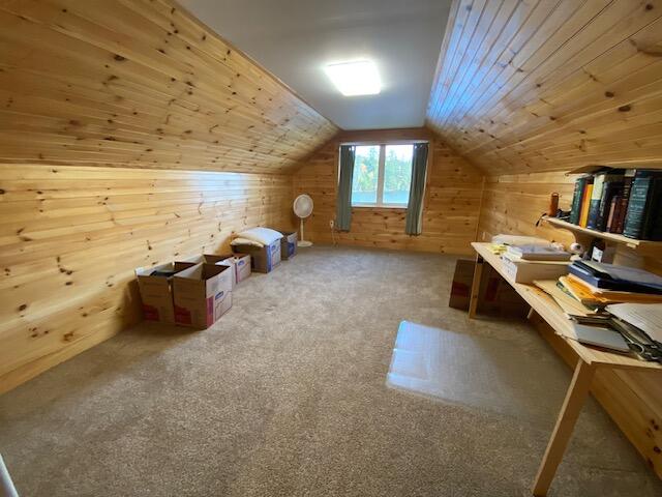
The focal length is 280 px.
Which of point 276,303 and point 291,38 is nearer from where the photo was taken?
point 291,38

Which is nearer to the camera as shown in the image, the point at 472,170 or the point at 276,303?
the point at 276,303

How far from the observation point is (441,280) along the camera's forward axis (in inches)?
144

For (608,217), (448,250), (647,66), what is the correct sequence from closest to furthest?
(647,66), (608,217), (448,250)

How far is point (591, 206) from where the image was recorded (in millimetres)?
1625

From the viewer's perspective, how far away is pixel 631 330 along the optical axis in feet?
3.45

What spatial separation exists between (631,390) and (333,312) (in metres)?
2.01

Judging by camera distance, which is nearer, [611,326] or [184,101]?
[611,326]

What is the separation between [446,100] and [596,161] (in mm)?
1375

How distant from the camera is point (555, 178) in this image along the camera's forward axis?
2506 mm

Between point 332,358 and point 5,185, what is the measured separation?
225 cm

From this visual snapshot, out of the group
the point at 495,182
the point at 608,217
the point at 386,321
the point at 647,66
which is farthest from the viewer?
the point at 495,182

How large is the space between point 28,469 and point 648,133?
3266 millimetres

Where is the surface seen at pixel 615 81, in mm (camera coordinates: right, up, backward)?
(1249, 732, -1229)

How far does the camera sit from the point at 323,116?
376 cm

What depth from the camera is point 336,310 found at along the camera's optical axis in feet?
9.16

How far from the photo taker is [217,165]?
130 inches

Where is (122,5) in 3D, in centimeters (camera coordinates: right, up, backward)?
(-91, 105, -122)

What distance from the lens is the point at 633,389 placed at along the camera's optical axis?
146 cm

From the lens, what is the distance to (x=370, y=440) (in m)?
1.40

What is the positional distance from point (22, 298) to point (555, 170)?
13.5 ft

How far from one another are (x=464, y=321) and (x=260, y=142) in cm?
296

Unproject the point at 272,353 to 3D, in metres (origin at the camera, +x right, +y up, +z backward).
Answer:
(-0.43, -0.78, -2.07)
